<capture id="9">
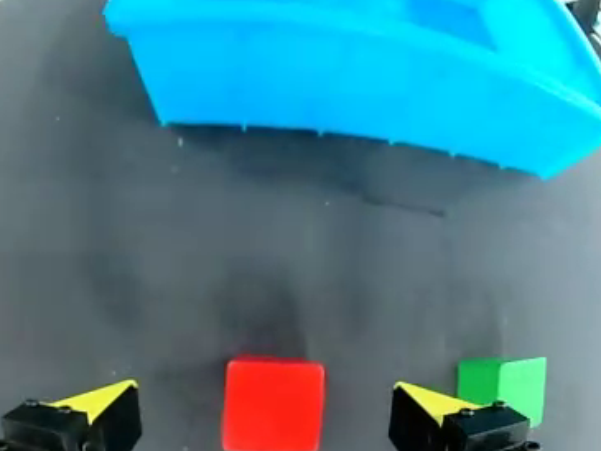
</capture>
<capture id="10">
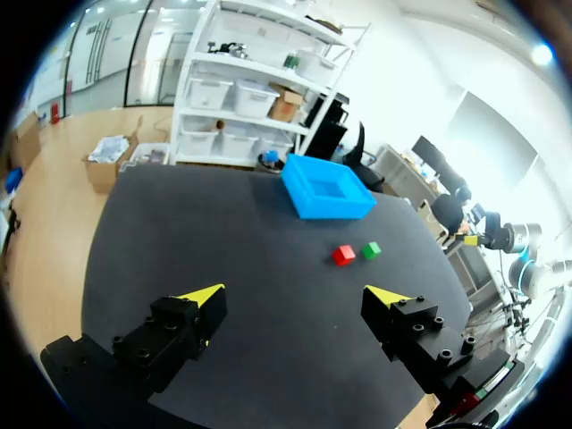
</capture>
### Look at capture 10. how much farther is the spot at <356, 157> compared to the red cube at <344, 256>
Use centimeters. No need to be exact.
~126 cm

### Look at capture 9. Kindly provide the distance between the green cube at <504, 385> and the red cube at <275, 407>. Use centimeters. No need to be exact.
~9 cm

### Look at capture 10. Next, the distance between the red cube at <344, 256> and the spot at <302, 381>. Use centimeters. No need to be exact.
~25 cm

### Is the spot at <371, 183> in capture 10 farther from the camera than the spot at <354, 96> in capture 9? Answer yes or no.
yes

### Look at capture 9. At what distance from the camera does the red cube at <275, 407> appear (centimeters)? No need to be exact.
~9 cm

